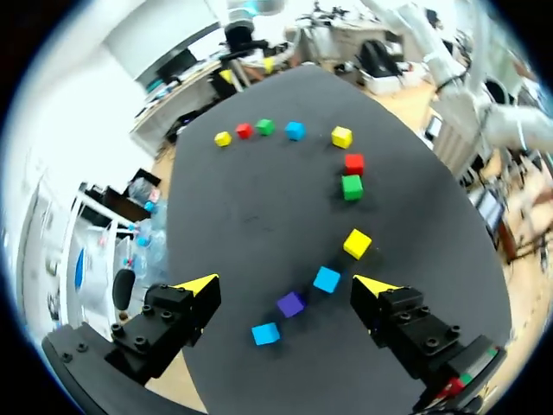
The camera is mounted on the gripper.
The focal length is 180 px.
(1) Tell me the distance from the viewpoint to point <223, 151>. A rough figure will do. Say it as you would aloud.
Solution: forty-nine centimetres
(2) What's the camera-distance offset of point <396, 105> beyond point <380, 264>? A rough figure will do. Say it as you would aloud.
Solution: one hundred nine centimetres
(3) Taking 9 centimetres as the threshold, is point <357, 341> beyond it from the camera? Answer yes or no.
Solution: yes
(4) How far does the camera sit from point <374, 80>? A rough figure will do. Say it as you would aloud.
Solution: one hundred twenty-eight centimetres
